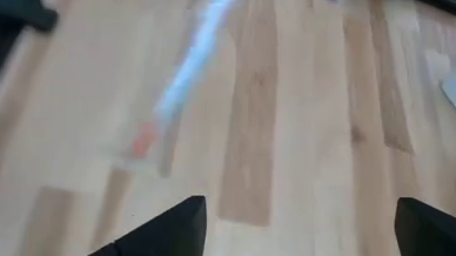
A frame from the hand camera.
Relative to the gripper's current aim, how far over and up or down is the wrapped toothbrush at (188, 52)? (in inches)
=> 3.5 to the left, then 0.4 up
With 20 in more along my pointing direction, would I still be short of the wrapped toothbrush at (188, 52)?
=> no
